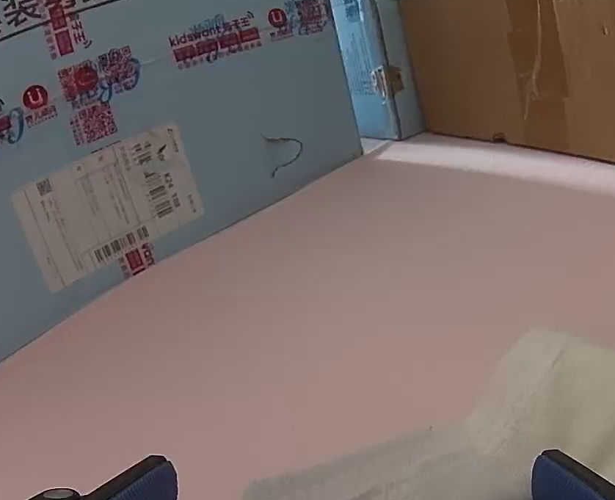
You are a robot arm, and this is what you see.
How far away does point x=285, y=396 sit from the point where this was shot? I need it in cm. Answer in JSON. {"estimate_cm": 22.1}
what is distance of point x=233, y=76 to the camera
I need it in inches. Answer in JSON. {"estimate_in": 16.0}
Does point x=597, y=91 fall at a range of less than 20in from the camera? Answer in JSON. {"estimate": true}
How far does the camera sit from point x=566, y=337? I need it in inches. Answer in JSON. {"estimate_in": 6.7}
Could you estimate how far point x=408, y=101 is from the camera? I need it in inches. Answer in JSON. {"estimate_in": 20.6}
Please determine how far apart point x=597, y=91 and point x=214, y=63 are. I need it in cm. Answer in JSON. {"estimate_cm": 28.2}
